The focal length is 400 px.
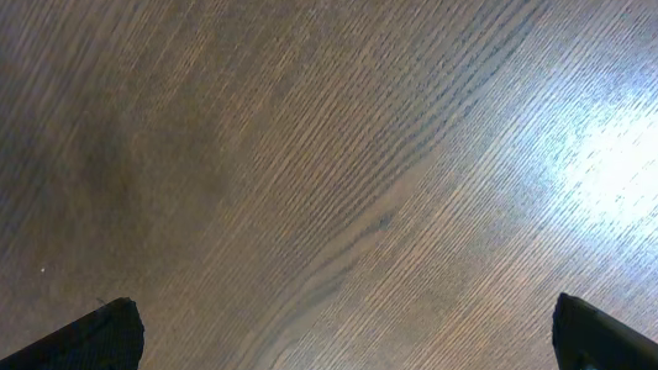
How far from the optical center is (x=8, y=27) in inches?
8.05

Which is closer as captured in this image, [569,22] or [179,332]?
[569,22]

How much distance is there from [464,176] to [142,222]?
0.183 m

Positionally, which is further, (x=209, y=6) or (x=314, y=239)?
(x=314, y=239)

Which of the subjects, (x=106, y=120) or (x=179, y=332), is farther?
(x=179, y=332)

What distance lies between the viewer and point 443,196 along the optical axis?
0.730 ft

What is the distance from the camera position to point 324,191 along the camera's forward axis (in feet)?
0.731

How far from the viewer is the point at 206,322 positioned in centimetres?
24.4

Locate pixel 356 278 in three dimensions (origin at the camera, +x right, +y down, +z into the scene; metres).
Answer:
(0.016, 0.054, 0.235)

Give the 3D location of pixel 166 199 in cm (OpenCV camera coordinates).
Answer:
(-9.1, 0.8, 22.6)

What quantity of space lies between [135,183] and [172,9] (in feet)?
0.313

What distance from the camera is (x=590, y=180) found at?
0.219m

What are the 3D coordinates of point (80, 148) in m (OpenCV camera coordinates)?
(-0.136, -0.020, 0.219)

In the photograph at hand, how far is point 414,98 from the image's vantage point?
0.688 ft

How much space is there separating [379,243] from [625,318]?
0.157 m

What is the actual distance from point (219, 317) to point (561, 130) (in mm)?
222

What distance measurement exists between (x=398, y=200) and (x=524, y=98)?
0.086 metres

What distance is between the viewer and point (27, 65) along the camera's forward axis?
0.209m

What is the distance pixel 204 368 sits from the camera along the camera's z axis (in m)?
0.252

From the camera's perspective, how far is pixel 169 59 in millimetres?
207

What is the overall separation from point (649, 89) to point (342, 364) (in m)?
0.232
